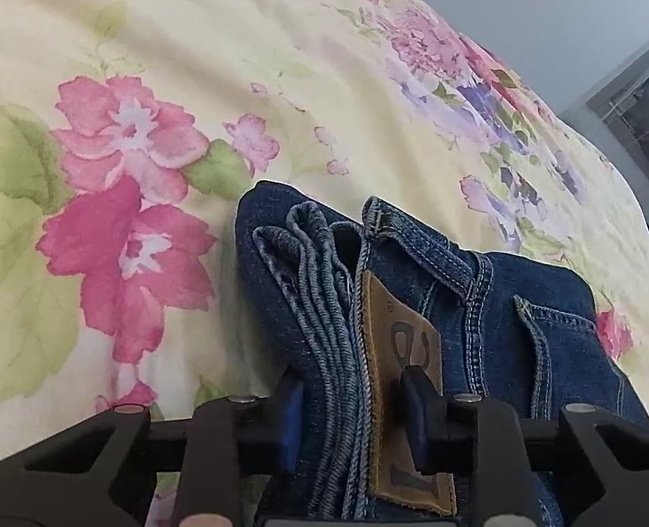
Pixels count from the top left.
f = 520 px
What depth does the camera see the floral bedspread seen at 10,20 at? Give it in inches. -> 7 inches
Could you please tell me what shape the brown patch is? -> The brown patch is roughly rectangular.
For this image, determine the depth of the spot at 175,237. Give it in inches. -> 7 inches
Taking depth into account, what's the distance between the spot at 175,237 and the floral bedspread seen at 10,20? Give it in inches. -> 5 inches
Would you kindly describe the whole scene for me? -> A pair of dark blue jeans with a brown patch lies on pale yellow fabric printed with pink and purple flowers and green leaves. Black gripper parts reach in from the bottom of the view, in front of the jeans. A plain greyish surface is visible in the upper right corner.
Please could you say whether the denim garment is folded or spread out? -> The denim garment is folded.
